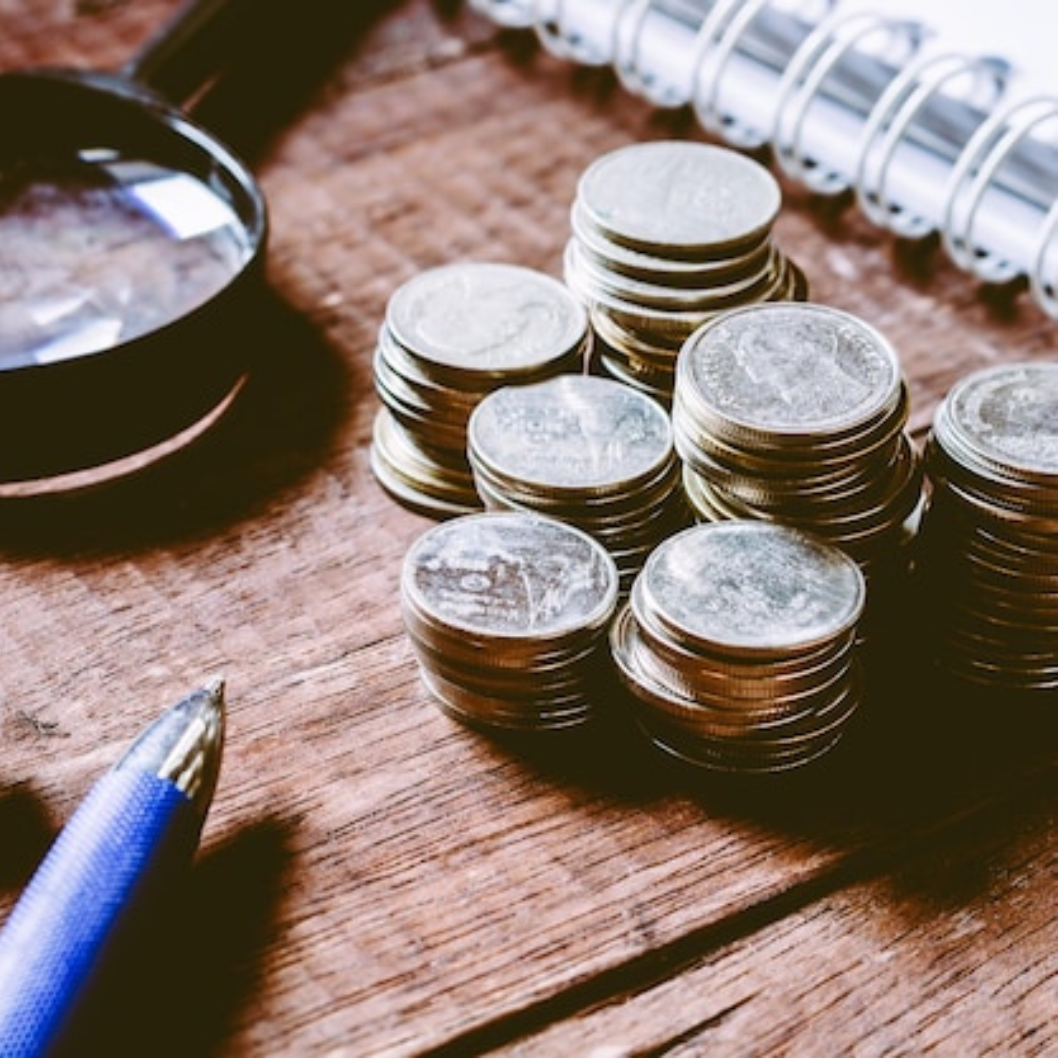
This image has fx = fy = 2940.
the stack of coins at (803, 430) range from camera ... 25.8 centimetres.
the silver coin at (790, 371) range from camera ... 26.6 centimetres.
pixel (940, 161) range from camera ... 31.5 centimetres.
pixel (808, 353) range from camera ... 26.9 centimetres.
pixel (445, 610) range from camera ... 25.9 centimetres.
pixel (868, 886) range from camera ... 25.0 centimetres.
